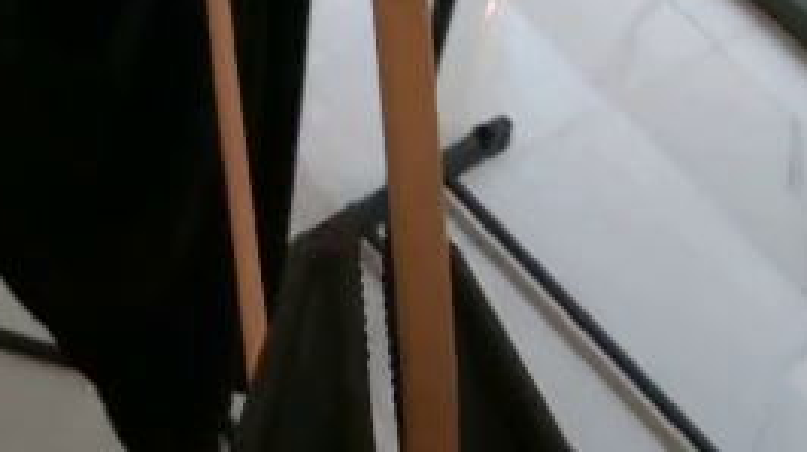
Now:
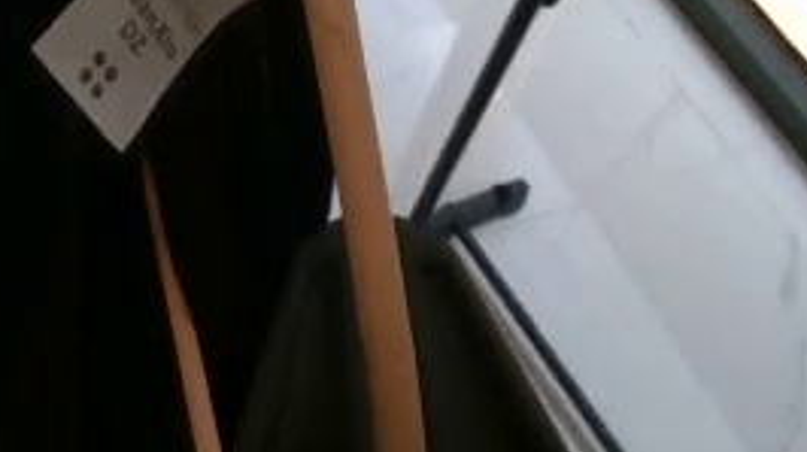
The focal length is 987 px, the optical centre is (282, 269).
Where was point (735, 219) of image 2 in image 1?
[731, 113]
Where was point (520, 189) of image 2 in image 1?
[502, 127]
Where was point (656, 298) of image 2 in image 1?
[659, 209]
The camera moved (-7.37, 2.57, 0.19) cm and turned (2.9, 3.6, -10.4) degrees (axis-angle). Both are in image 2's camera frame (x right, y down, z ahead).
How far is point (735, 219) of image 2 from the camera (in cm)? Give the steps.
In image 1: (731, 113)
Lens distortion: small
With the camera's turn undone = (731, 113) rotated by (-2.9, -3.6, 10.4) degrees = (672, 242)
Disparity in x = 672 - 735 = -63 px
Pixels from centre = 672 - 282 = 390 px
Depth = (focal length × move right - pixels from centre × move ahead) / disparity = (987 × (-7.37) - 390 × 0.19) / (-63) = (-7274.19 - 74.1) / (-63) = -7348.29 / (-63) = 116.6 cm
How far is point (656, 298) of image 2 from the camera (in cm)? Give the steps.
In image 1: (659, 209)
Lens distortion: small
With the camera's turn undone = (659, 209) rotated by (-2.9, -3.6, 10.4) degrees = (590, 321)
Disparity in x = 590 - 656 = -66 px
Pixels from centre = 590 - 282 = 308 px
Depth = (focal length × move right - pixels from centre × move ahead) / disparity = (987 × (-7.37) - 308 × 0.19) / (-66) = (-7274.19 - 58.52) / (-66) = -7332.71 / (-66) = 111.1 cm
